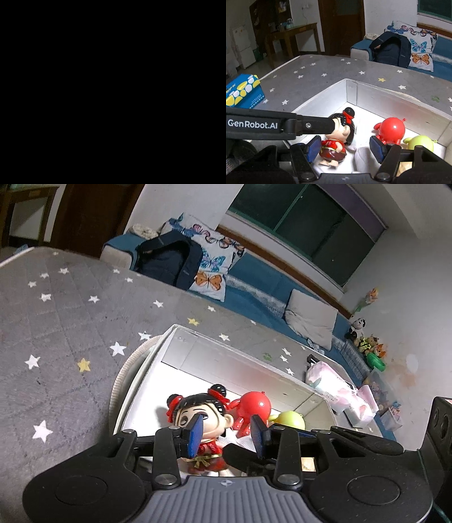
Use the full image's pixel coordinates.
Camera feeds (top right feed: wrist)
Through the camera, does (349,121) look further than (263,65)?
No

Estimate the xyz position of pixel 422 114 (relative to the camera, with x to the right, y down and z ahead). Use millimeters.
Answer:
(156, 39, 203)

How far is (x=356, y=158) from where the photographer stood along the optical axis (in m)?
0.167

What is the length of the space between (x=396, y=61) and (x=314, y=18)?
1907mm

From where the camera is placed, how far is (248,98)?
1.147ft

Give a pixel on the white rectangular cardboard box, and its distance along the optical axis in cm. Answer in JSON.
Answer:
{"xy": [411, 106], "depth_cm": 21.5}

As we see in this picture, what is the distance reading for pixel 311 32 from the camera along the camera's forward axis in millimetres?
2467

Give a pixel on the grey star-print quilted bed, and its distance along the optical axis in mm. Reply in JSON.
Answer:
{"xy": [327, 71], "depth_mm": 511}

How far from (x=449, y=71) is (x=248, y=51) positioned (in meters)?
4.928

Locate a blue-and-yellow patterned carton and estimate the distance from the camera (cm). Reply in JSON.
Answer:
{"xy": [240, 92], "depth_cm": 31.7}

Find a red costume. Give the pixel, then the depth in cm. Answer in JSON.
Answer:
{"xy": [335, 140], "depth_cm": 19.1}

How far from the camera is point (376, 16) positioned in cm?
166.9

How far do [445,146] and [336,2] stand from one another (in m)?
2.642

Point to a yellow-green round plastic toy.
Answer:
(421,143)

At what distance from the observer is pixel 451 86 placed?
35.2 cm

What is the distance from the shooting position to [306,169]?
0.058 metres

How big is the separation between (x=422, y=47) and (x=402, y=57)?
416mm

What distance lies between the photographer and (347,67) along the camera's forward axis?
1.720 ft

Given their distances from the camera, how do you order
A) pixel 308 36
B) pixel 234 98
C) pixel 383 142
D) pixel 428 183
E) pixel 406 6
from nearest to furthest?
pixel 428 183 → pixel 383 142 → pixel 234 98 → pixel 406 6 → pixel 308 36

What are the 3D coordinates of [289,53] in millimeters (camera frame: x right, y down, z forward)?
(-818, -655, 1983)

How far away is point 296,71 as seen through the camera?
1.845 feet

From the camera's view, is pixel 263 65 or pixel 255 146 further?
pixel 263 65
